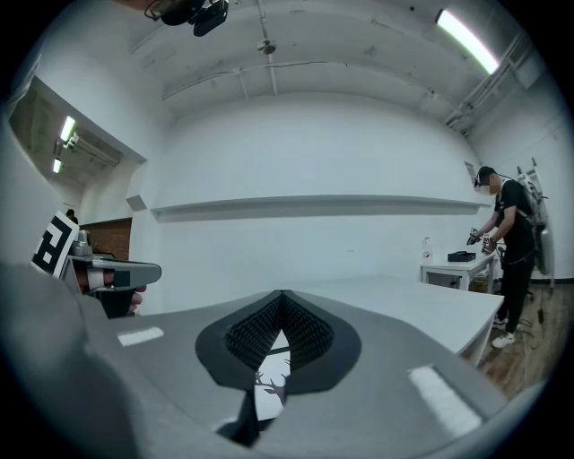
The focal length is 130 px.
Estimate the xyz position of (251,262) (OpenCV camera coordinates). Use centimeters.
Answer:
(-31.7, 32.8, 120.1)

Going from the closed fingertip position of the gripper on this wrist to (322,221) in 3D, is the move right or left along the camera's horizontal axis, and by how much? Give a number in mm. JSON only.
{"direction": "right", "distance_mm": 342}

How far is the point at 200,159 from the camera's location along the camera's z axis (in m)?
1.303

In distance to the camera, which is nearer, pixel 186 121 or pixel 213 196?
pixel 213 196

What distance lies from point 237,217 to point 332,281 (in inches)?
42.10

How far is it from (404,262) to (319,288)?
0.927 m

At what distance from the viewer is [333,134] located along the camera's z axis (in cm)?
122.1

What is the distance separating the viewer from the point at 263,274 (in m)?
1.175

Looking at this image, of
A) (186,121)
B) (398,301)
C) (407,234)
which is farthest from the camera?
(186,121)

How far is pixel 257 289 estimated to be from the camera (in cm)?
115.3

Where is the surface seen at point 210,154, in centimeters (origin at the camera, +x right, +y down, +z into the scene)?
(-84.8, -80.7, 129.8)

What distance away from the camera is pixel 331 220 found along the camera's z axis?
1218 mm

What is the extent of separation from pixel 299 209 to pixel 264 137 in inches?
33.66

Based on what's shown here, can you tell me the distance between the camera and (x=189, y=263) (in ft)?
4.082

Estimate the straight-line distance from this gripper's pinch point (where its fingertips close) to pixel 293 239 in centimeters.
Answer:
110.9

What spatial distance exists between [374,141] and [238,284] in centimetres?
204.5

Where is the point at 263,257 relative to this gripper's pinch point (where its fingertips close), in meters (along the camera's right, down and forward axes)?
(-0.201, 0.231, 1.095)

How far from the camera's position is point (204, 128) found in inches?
54.76

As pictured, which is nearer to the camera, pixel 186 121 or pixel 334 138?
pixel 334 138

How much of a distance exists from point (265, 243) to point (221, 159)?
1.008 m

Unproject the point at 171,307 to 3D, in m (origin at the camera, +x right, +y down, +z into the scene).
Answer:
(-1.342, 0.947, 1.167)

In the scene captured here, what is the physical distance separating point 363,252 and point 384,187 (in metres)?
0.644

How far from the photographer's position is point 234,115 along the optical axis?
4.522 feet

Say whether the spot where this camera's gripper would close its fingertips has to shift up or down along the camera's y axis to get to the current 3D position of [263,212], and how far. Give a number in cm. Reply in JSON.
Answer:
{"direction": "up", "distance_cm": 18.4}

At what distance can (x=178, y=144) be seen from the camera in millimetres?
1392

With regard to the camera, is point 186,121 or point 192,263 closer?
point 192,263

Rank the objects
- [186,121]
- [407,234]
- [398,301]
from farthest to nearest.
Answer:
[186,121], [407,234], [398,301]
